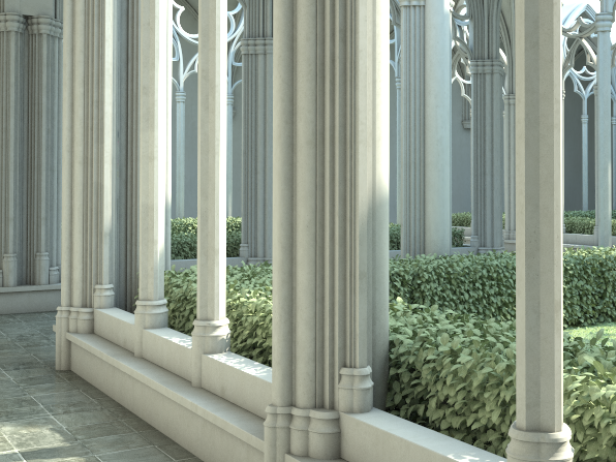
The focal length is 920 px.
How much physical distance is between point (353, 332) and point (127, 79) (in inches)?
201

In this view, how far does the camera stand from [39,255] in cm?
1300

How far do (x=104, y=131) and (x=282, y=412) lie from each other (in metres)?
4.65

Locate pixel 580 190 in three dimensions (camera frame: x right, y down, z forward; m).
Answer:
(10.60, -1.55, 34.96)

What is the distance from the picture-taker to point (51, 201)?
13.1 meters

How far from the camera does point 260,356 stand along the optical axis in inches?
258

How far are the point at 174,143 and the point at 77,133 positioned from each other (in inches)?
738

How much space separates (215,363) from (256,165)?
8.72 meters

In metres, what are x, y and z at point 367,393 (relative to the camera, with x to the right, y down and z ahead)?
(0.30, 0.81, 4.63)

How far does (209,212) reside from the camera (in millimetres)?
6323

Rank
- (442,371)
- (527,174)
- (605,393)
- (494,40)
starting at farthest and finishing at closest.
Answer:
(494,40)
(442,371)
(605,393)
(527,174)

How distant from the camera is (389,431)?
427 centimetres

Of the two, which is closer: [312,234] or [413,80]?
[312,234]

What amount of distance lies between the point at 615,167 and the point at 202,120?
26.2 metres

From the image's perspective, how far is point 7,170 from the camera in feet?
41.9

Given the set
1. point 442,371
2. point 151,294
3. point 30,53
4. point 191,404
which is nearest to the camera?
point 442,371

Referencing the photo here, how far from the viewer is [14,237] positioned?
1287 centimetres

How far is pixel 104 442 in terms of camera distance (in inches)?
251

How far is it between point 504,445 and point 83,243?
5.63 metres

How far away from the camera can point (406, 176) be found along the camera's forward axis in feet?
34.7

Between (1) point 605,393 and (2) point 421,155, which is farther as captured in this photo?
(2) point 421,155

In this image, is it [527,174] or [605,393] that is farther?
[605,393]

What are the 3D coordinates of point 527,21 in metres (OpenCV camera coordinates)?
(0.82, -0.79, 3.34)
